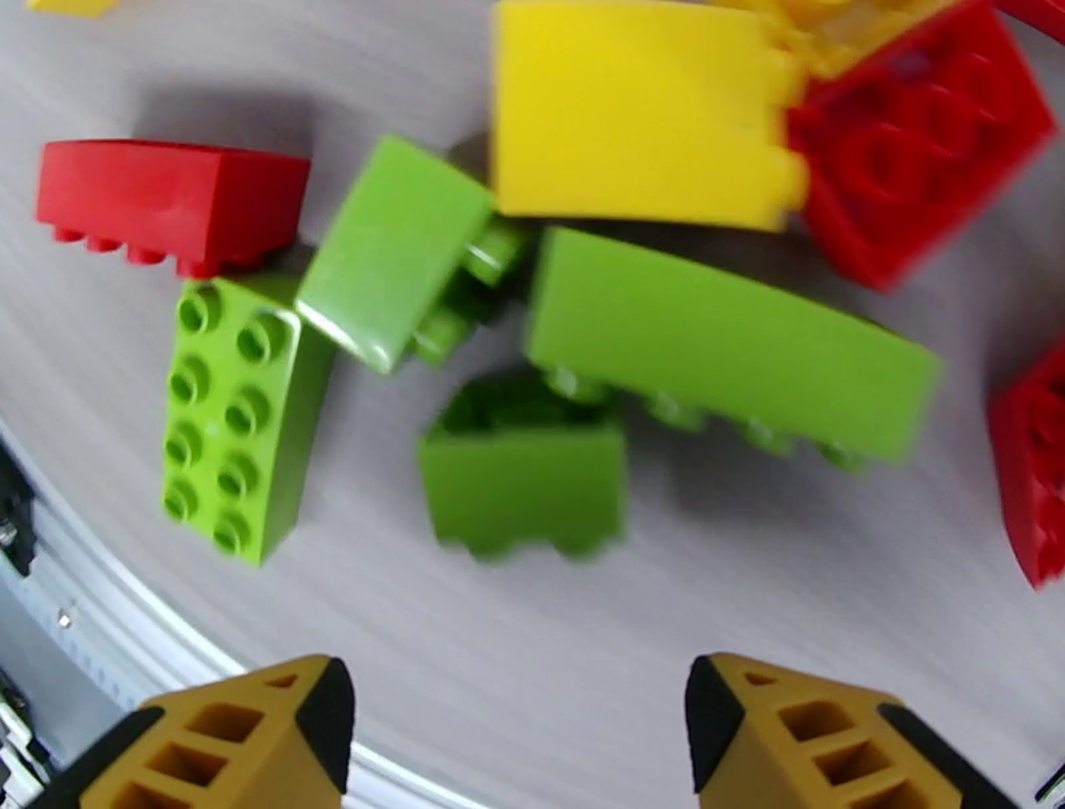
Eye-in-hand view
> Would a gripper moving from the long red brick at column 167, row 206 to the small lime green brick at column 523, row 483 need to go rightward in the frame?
Yes.
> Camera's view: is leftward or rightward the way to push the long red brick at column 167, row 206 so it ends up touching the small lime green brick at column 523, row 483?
Rightward.
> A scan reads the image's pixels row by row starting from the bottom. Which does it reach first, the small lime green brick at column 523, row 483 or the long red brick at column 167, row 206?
The small lime green brick.
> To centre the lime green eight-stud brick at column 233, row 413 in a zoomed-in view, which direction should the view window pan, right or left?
Left.
